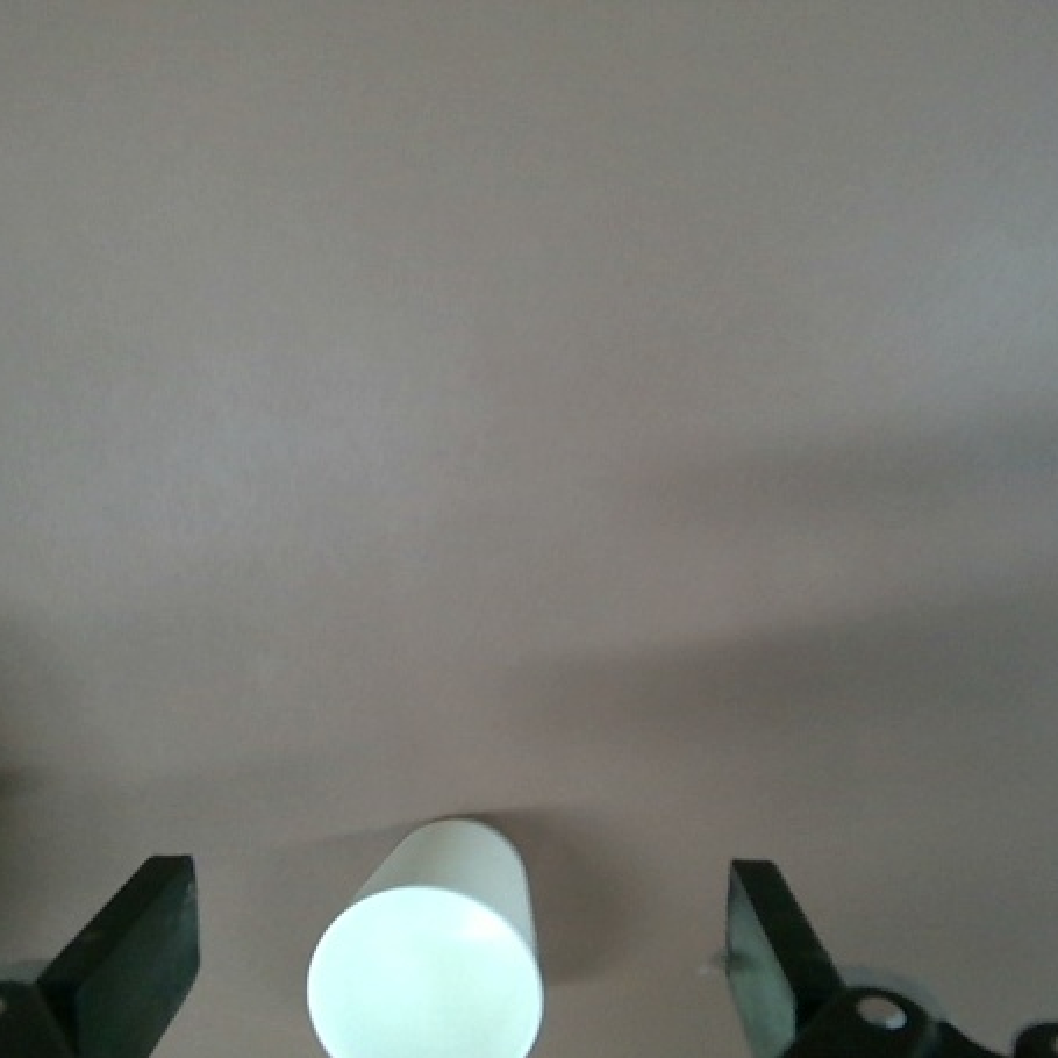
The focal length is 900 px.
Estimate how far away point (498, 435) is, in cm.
34.9
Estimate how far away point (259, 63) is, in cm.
33.8
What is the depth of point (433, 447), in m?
0.351
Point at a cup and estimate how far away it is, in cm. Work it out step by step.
Position in the image: (426, 982)
Opposite edges: (307, 982), (535, 949)
Span in pixels = sqrt((535 - 307)**2 + (982 - 949)**2) = 230 px
Actual span ~ 7.4 cm
Distance from the camera = focal length * actual span / span in pixels = 900 * 7.4 / 230 = 29.0 cm
